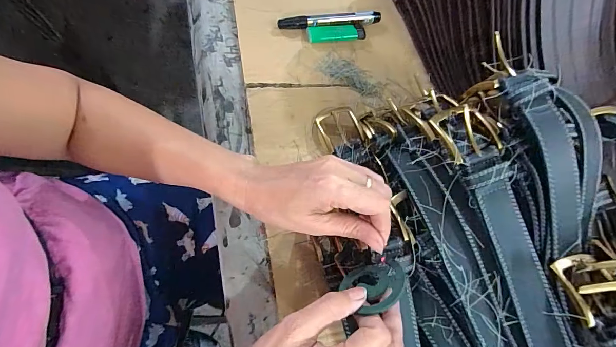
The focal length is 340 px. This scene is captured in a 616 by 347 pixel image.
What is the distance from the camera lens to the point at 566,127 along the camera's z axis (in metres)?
0.295

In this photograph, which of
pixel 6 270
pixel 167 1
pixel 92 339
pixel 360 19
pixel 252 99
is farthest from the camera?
pixel 167 1

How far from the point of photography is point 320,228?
274 millimetres

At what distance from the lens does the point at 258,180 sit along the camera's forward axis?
282 millimetres

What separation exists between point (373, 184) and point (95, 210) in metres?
0.301

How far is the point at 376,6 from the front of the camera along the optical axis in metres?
0.487

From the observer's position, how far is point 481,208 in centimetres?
29.8

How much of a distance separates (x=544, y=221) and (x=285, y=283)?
0.247 metres

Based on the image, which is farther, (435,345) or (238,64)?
(238,64)

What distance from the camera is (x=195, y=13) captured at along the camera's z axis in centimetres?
46.3

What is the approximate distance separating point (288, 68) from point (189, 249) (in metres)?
0.263

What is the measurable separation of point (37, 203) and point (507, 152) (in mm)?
449

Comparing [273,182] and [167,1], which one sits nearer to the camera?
[273,182]

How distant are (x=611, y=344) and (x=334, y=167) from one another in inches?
9.81

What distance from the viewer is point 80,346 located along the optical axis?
0.961 feet

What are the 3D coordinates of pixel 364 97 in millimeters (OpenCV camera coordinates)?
(74, -100, 444)

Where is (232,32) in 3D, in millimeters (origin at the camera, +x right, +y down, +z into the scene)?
(-98, -185, 444)

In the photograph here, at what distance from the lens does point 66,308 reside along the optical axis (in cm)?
29.5

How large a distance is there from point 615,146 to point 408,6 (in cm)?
30.1

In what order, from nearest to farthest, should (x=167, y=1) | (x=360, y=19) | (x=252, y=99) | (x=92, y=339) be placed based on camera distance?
1. (x=92, y=339)
2. (x=252, y=99)
3. (x=360, y=19)
4. (x=167, y=1)

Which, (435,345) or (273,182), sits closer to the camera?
(273,182)

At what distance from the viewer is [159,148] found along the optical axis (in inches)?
12.09

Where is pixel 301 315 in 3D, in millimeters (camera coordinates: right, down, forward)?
(-5, 101, 242)
